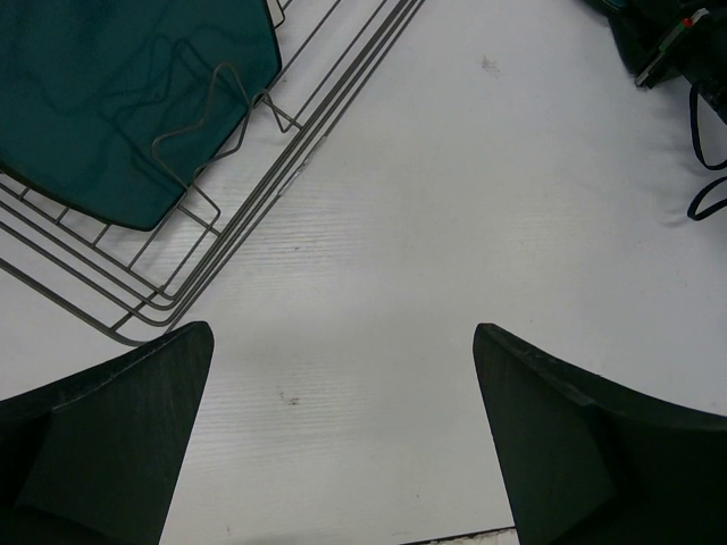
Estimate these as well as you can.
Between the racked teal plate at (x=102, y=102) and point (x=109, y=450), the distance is 20.8 cm.
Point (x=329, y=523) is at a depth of 38.3 cm.
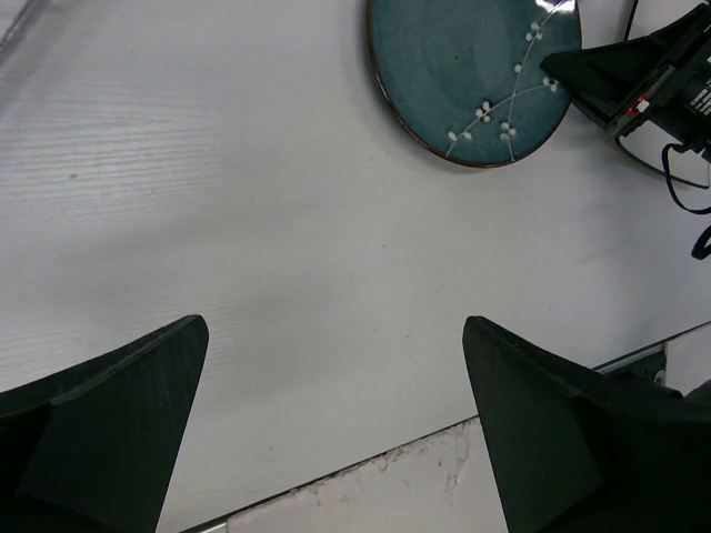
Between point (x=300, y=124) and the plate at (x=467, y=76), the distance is 15.7 cm.
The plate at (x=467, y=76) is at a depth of 37.3 cm.
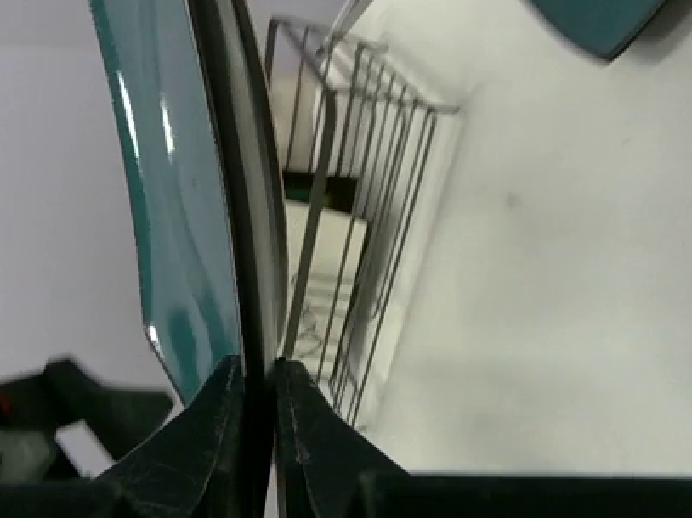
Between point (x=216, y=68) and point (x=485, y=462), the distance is 45.2 cm.
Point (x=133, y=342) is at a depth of 86.3 cm.
